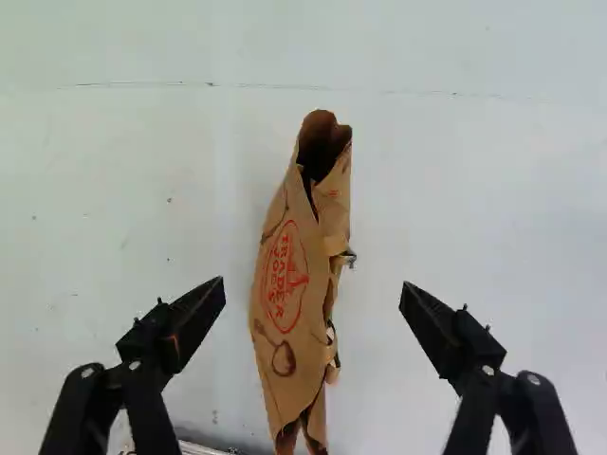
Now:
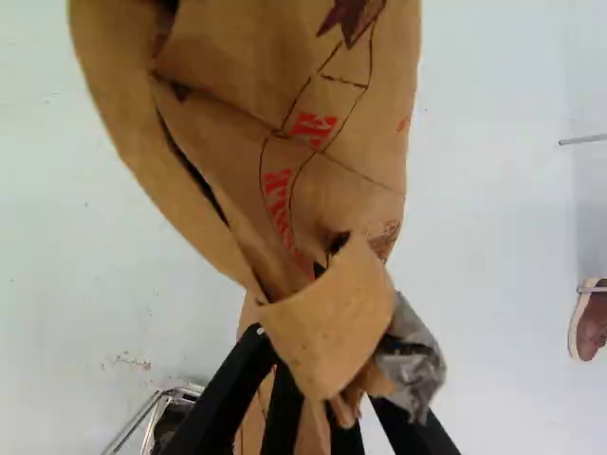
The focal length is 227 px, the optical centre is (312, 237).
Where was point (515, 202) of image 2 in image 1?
[559, 209]
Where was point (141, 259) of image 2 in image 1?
[101, 284]
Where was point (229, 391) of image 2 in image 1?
on the gripper
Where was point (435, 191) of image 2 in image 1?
[465, 195]
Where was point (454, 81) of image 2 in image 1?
[490, 58]
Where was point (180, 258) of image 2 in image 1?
[149, 282]
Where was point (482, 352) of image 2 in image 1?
hidden
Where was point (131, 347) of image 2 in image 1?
hidden
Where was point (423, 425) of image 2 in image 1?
on the gripper
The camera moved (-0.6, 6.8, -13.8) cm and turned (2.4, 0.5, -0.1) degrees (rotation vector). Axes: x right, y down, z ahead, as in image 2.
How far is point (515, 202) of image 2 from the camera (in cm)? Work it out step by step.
Same point in image 1: (559, 209)
Lens distortion: too large to triangulate
Estimated depth ≈ 77.3 cm
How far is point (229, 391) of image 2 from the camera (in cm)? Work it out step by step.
Same point in image 1: it moves with the camera, so can't triangulate
Estimated depth ≈ 9.4 cm
